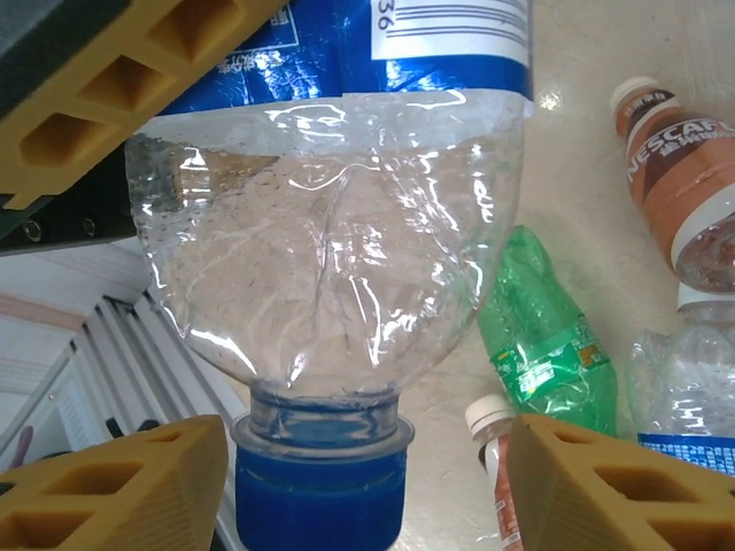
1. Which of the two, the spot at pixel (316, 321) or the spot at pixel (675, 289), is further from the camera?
the spot at pixel (675, 289)
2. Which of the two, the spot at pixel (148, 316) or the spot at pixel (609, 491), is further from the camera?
the spot at pixel (148, 316)
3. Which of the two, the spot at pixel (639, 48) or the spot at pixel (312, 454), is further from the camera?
the spot at pixel (639, 48)
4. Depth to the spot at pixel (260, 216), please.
7 cm
